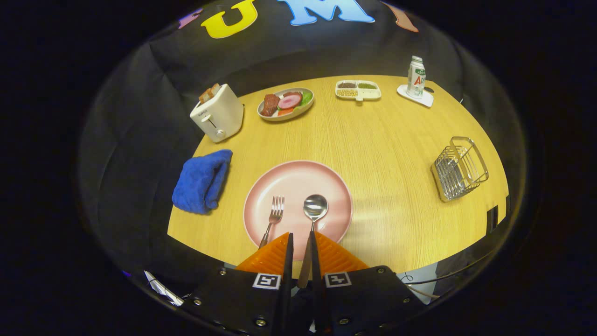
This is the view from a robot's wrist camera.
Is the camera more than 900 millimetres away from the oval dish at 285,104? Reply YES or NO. NO
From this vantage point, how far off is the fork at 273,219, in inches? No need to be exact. 10 inches
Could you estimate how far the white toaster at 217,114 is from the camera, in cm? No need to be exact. 35 centimetres
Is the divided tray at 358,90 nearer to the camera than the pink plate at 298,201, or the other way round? the pink plate
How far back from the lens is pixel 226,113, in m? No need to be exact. 0.38 metres
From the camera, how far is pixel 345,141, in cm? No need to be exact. 33 centimetres
